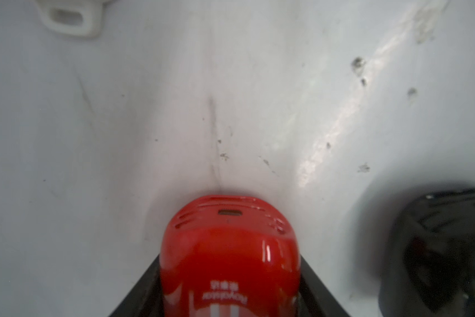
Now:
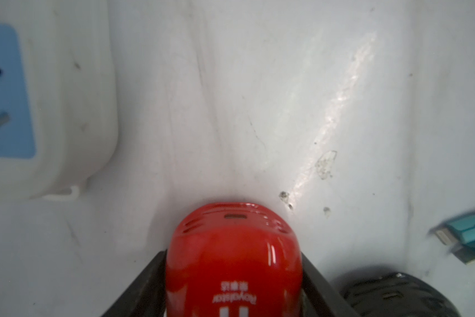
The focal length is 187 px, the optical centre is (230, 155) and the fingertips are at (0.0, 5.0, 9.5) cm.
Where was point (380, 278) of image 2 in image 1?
[460, 192]
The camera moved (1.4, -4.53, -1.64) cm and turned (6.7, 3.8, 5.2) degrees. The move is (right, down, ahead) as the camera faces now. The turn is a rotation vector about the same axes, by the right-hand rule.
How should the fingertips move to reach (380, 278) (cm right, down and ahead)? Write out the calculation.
In image 1: (460, 192)
Lens distortion: small
With the camera's turn undone = (460, 192) rotated by (-6.7, -3.8, -5.2) degrees = (439, 192)
Parallax in y = 192 - 278 = -86 px
Pixels from centre = 192 - 155 = 37 px
Depth = (focal length * move down - pixels from centre * move ahead) / parallax = (187 * (-4.53) - 37 * (-1.64)) / (-86) = (-847.11 - (-60.68)) / (-86) = -786.43 / (-86) = 9.1 cm
Right of the camera ≈ 7.3 cm
Down from the camera ≈ 5.6 cm
Offset = (right, down, depth) - fingertips = (7.3, 5.6, 9.1) - (0.0, 5.0, 9.5) = (7.3, 0.6, -0.4) cm
If I closed now, would that point be between the fingertips? no
